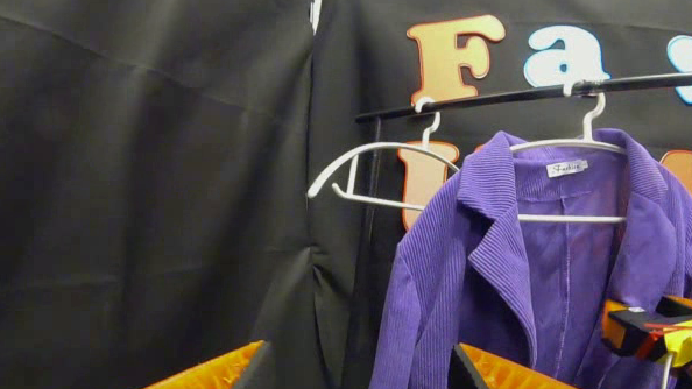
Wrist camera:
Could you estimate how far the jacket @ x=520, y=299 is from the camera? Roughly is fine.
About 29 centimeters.
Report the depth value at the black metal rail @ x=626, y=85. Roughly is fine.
About 33 centimeters.
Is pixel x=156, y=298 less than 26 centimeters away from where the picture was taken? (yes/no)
No.
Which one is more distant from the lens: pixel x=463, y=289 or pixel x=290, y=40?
Pixel x=290, y=40.
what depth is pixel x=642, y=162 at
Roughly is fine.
About 32 centimeters.
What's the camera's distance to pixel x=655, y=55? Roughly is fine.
About 70 centimeters.
